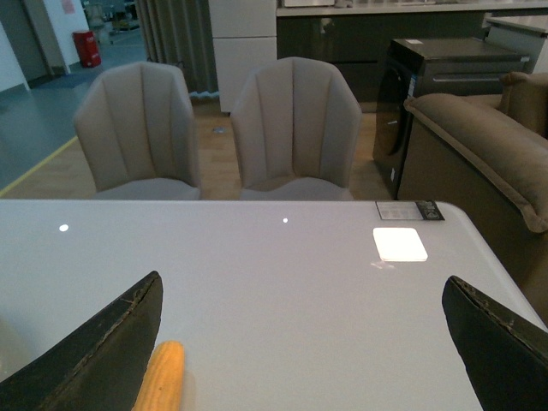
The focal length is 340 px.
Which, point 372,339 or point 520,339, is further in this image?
point 372,339

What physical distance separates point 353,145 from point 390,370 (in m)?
0.813

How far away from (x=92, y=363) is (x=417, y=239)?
0.716m

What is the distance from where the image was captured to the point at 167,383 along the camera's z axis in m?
0.395

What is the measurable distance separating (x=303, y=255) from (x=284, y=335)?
19.3cm

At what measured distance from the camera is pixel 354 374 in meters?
0.452

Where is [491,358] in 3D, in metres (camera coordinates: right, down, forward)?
(0.052, 0.035, 0.080)

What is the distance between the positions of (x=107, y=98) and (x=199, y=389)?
105.0 centimetres

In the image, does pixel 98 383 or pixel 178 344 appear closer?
pixel 98 383

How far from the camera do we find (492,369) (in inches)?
3.16

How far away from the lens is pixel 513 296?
1.861ft

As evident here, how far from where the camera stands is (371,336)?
50.4cm

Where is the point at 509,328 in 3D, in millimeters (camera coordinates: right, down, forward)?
(53, 27, 76)

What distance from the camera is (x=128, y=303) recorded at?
0.082 meters

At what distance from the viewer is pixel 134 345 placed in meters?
0.082

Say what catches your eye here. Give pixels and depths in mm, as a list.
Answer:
- corn (163,377): 400 mm

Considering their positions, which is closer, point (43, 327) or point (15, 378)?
point (15, 378)

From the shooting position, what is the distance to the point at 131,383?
83 mm
